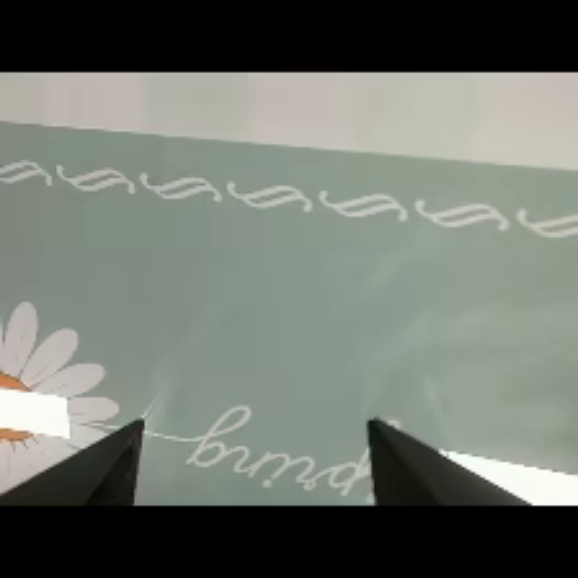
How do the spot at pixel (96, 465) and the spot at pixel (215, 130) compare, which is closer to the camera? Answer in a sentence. Of the spot at pixel (96, 465) and the spot at pixel (215, 130), the shallower in depth is the spot at pixel (96, 465).
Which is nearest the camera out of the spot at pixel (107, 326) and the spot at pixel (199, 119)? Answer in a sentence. Comparing the spot at pixel (107, 326) and the spot at pixel (199, 119), the smaller distance from the camera belongs to the spot at pixel (199, 119).
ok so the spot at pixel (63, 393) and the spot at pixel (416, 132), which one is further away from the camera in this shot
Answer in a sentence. Comparing how far the spot at pixel (63, 393) and the spot at pixel (416, 132) are from the camera, the farther is the spot at pixel (63, 393).
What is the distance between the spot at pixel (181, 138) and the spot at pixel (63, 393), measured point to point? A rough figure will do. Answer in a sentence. A string stretched from the spot at pixel (181, 138) to the spot at pixel (63, 393) would measure 15 cm.
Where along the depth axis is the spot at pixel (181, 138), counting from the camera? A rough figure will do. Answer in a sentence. Measured from the camera, the spot at pixel (181, 138) is 25 cm away.
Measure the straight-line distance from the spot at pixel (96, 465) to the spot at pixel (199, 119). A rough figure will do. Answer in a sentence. The vector from the spot at pixel (96, 465) to the spot at pixel (199, 119) has a length of 15 cm.
